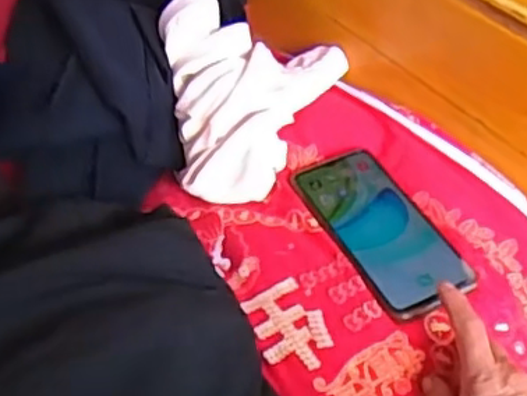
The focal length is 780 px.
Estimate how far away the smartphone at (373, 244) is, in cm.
60.6
